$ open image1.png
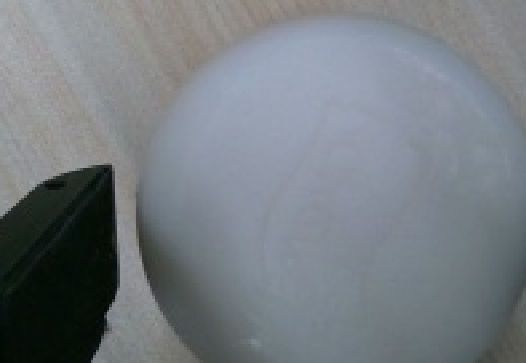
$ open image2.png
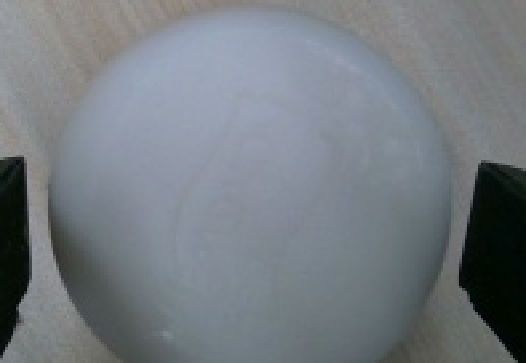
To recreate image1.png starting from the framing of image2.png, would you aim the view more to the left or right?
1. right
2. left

2

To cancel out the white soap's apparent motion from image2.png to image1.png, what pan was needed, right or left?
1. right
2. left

1

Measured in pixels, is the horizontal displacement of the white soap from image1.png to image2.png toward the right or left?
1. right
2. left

2

